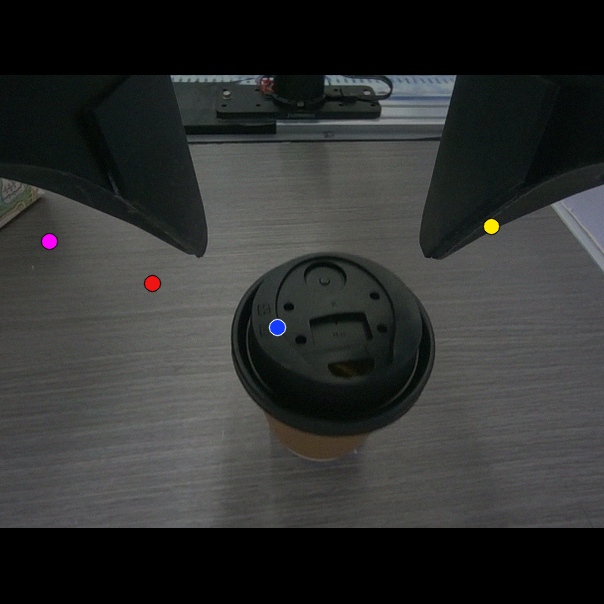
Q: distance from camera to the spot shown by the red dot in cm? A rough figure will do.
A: Around 30 centimeters.
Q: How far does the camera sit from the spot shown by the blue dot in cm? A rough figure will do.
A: Around 16 centimeters.
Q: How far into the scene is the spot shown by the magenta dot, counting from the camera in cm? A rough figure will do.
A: Around 32 centimeters.
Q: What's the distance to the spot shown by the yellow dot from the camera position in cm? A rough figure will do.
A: Around 11 centimeters.
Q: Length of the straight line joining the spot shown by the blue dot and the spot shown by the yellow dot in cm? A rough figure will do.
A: Around 9 centimeters.
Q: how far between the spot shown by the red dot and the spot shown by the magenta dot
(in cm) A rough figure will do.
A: Around 10 centimeters.
